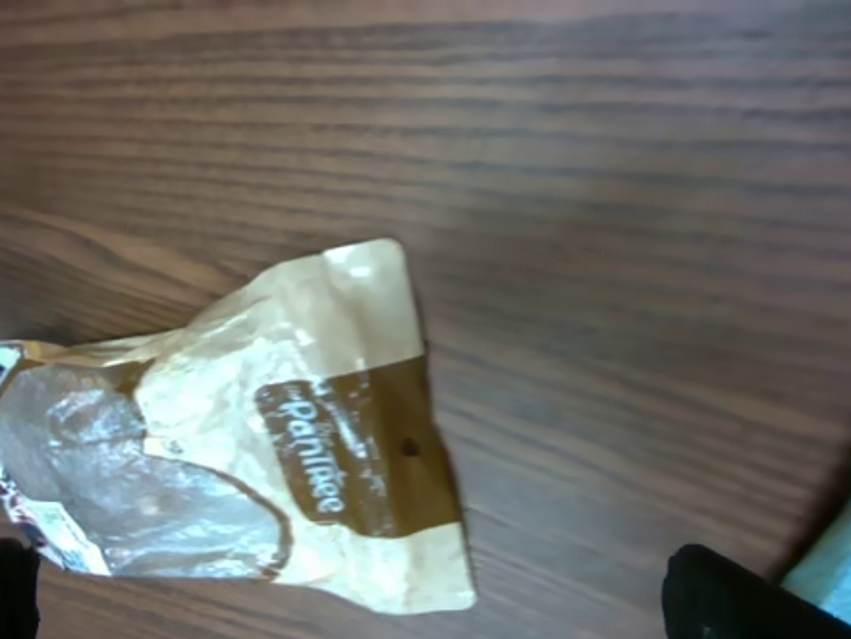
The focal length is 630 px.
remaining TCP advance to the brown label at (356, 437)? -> Approximately 12 centimeters
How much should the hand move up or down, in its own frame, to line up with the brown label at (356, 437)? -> 6 centimeters down
